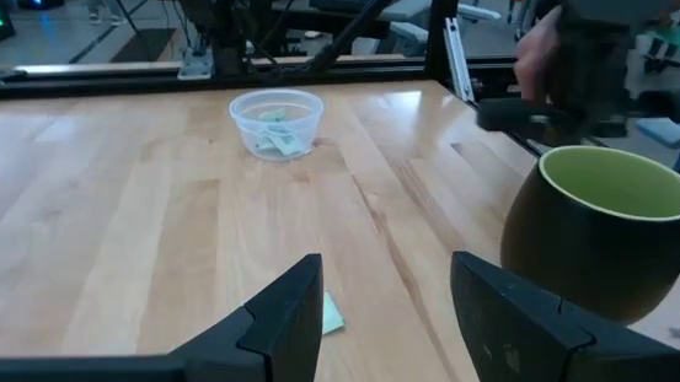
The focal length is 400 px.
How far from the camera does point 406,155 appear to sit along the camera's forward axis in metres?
0.481

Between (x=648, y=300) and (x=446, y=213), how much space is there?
0.181 metres

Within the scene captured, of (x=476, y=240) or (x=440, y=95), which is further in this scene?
(x=440, y=95)

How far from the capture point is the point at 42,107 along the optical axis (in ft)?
1.919

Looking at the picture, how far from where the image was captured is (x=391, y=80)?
708 mm

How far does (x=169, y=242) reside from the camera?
343 millimetres

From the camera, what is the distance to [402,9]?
0.912m

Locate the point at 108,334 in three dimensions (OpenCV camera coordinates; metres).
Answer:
(-0.155, 0.096, 0.267)

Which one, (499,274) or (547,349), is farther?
(499,274)

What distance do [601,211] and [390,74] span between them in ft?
1.786

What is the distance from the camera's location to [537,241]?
0.240 metres

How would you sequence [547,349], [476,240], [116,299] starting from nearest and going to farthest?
1. [547,349]
2. [116,299]
3. [476,240]

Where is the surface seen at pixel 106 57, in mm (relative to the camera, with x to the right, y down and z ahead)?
(-1774, -1019, 3046)

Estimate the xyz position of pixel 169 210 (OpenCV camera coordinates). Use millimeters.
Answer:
(-163, 19, 382)

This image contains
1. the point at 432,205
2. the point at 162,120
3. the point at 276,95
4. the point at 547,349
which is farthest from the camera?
the point at 162,120

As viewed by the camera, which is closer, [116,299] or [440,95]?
[116,299]

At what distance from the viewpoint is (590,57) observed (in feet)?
0.961

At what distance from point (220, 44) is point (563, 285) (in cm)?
59.6

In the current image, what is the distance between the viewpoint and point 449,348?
261 millimetres

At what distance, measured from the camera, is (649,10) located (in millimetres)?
270

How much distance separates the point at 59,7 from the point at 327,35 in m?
4.845

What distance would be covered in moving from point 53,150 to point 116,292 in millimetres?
277

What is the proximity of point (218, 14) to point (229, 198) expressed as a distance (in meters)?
0.329
